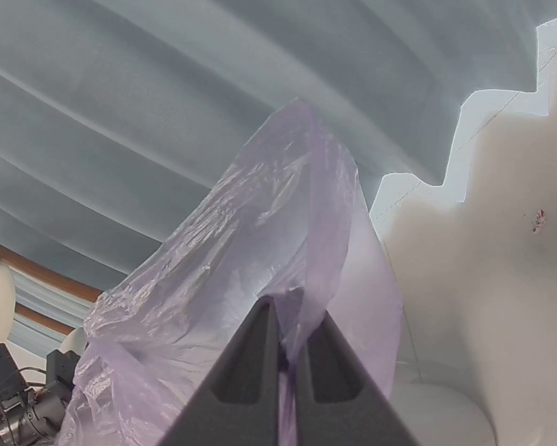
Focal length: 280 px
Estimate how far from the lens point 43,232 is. I'd estimate 533 millimeters.
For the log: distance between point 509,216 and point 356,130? That's roughly 243 millimeters.
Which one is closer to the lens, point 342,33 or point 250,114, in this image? That would be point 342,33.
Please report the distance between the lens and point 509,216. Point 509,216 sits about 304 millimeters away.
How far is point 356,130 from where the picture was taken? That's 356 millimeters.
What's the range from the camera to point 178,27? It's about 272 millimeters away.
